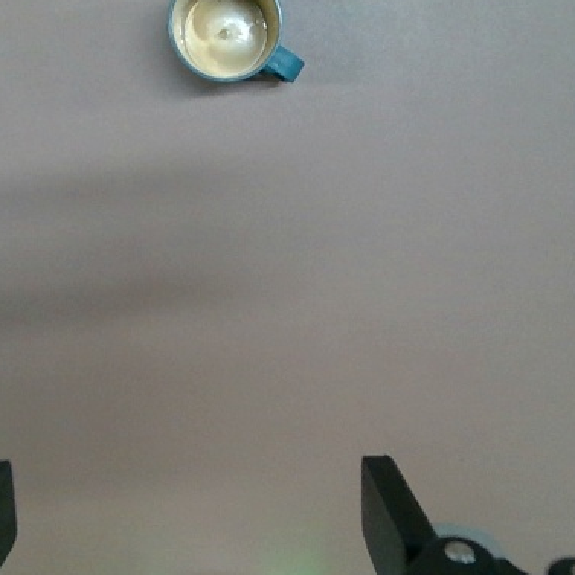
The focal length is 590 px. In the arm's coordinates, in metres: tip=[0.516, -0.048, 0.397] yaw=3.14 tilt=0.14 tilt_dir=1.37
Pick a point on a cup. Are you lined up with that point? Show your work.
Cup: pixel (223, 11)
Spot straight below the gripper: (225, 205)
Offset right in the picture ≈ 0.002 m
Offset up in the picture ≈ 0.169 m
Picture right, in the arm's axes = (cos(yaw), sin(yaw)) = (cos(3.14), sin(3.14)) = (-1.000, 0.002)
Picture up, in the arm's axes = (-sin(yaw), cos(yaw)) = (-0.002, -1.000)
Move = offset right × picture right + offset up × picture up = 0.002 × (-1.000, 0.002) + 0.169 × (-0.002, -1.000) = (-0.002, -0.169) m
Target = tip + move = (0.516, -0.048) + (-0.002, -0.169) = (0.514, -0.217) m
Length of the move = √((-0.002)² + (-0.169)²) = 0.169 m
Lined up (within 0.02 m)? 0.169 ≥ 0.02, so no
